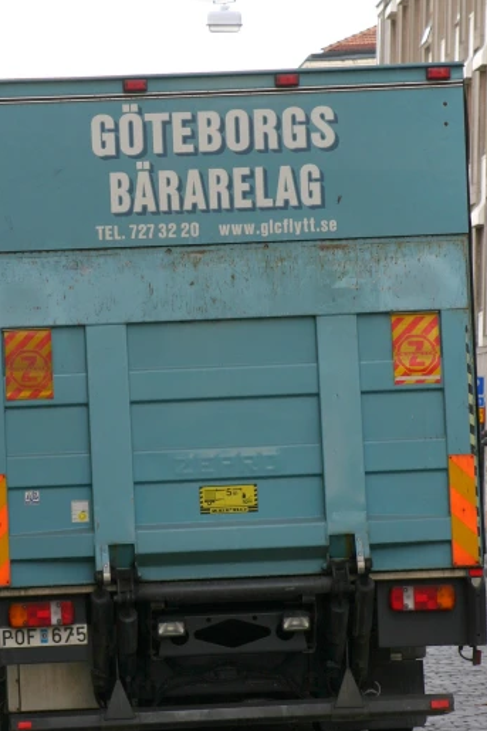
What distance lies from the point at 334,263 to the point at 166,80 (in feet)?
4.15

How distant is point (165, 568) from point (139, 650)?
487 mm

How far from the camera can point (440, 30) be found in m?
50.2

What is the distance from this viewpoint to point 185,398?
9.71m

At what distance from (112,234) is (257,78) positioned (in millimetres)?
1112

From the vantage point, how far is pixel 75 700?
990cm

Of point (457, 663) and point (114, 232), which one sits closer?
point (114, 232)

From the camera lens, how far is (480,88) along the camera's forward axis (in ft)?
148

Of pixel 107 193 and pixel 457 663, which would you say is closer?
pixel 107 193

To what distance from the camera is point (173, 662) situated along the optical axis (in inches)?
391

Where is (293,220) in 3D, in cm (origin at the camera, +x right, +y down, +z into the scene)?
(25, -73, 990)

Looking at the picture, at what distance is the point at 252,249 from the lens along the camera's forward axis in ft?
32.4

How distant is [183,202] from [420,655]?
2.67 m

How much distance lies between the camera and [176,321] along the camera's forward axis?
9.75 meters

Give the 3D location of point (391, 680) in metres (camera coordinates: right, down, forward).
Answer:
(0.77, 1.65, 10.34)

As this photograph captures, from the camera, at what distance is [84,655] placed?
9622 mm

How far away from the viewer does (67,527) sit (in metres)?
9.56

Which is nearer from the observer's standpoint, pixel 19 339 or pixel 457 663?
pixel 19 339

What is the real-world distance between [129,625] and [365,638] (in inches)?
46.1

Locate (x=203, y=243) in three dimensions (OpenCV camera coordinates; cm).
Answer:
(-20, -61, 985)

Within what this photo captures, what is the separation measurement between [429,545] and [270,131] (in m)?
2.23
